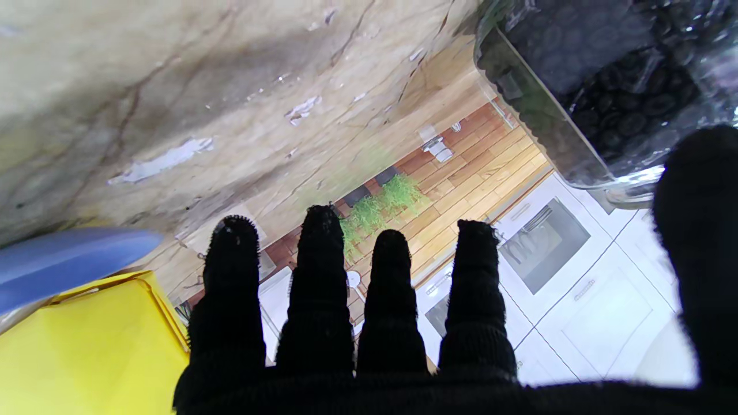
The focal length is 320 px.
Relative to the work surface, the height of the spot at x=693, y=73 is 8.8 cm.
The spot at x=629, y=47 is 6.3 cm above the work surface.
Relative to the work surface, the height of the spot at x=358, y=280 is 13.7 cm.
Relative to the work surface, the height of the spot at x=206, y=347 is 6.0 cm.
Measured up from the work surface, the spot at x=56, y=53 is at 0.0 cm.
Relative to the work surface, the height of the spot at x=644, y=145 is 10.6 cm.
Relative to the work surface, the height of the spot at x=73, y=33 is 0.0 cm.
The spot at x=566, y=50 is 4.7 cm above the work surface.
